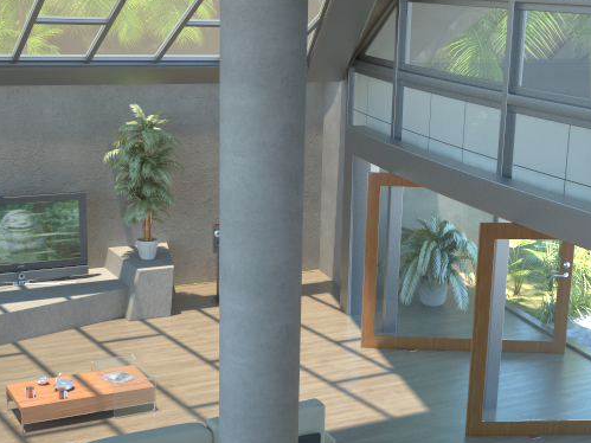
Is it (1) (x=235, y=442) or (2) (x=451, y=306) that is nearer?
(1) (x=235, y=442)

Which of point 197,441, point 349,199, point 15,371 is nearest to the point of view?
point 197,441

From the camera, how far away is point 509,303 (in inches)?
358

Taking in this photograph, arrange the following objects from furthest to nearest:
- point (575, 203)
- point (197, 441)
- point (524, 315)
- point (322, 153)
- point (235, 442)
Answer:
point (322, 153), point (524, 315), point (575, 203), point (197, 441), point (235, 442)

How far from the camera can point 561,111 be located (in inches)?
338

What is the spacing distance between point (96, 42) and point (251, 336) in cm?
700

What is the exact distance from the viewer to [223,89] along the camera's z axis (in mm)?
4635

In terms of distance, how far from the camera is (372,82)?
1248 centimetres

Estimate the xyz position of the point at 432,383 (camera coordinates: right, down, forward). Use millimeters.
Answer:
(1403, 1653, 10609)

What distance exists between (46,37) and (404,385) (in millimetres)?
5020

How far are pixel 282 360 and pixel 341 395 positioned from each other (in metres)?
5.56

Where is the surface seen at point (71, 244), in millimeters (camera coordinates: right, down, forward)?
(-2652, 282, 12732)

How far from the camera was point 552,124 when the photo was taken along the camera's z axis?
28.8ft

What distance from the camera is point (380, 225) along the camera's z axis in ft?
37.2

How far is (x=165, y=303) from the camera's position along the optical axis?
41.3 ft

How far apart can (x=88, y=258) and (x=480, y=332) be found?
5.93 meters

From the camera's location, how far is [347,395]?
33.7 ft

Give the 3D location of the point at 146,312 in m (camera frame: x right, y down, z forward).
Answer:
(-1.75, 1.07, 12.49)

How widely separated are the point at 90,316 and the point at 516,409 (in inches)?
208

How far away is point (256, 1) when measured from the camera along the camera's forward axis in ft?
14.6

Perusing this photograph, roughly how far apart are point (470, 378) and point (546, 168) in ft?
6.45

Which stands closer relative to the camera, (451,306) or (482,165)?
(482,165)
